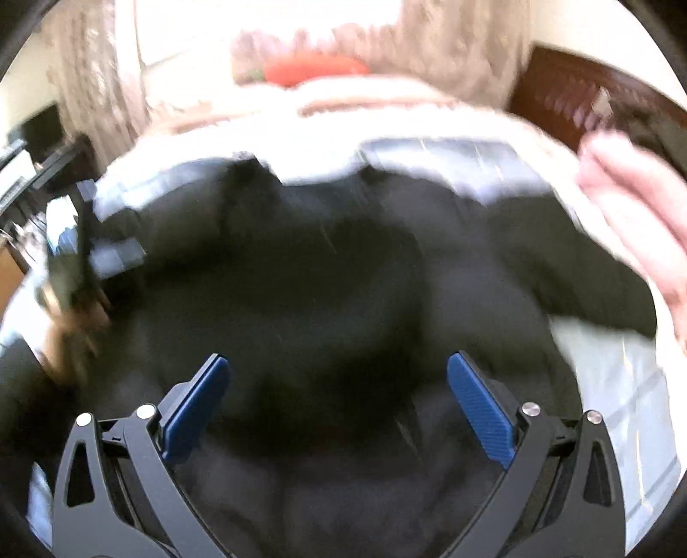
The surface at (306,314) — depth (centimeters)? 20 cm
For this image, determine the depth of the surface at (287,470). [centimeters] 14 cm
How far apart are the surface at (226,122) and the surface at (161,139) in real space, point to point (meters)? 0.29 m
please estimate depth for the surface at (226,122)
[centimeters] 79 cm
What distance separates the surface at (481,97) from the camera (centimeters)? 102 cm
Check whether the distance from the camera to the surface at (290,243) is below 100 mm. no
